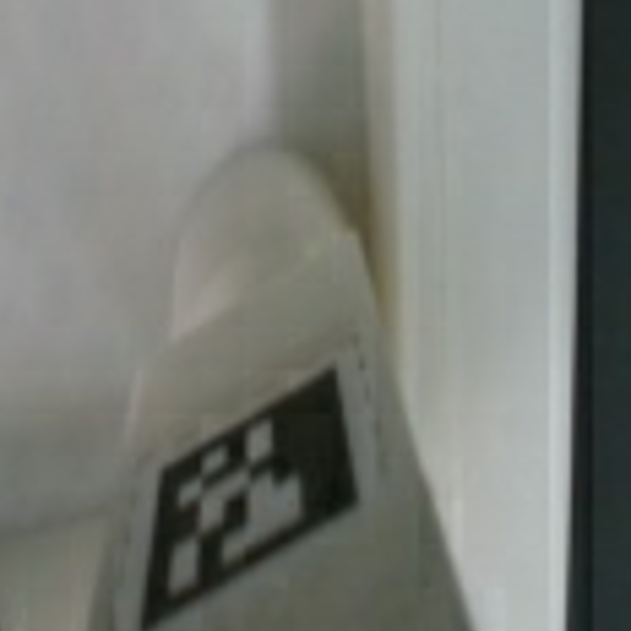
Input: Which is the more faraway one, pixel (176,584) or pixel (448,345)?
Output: pixel (448,345)
